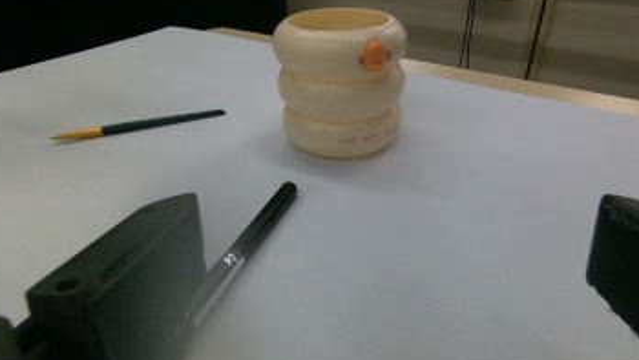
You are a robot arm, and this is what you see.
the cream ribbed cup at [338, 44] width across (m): 0.097
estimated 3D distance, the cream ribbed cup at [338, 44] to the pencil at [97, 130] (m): 0.239
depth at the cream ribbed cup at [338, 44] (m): 0.265
